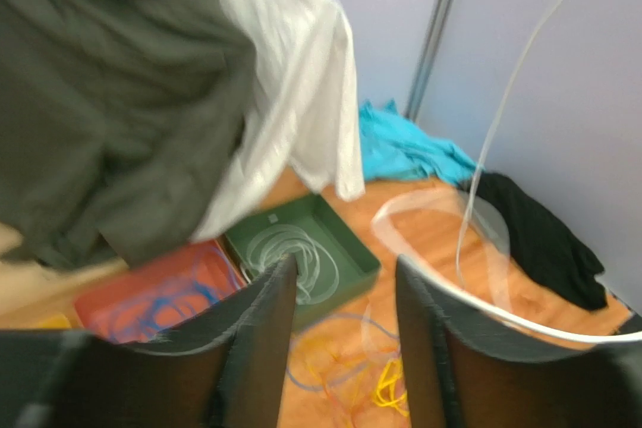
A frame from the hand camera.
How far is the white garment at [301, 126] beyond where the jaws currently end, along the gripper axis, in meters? ~0.330 m
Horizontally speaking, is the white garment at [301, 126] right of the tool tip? No
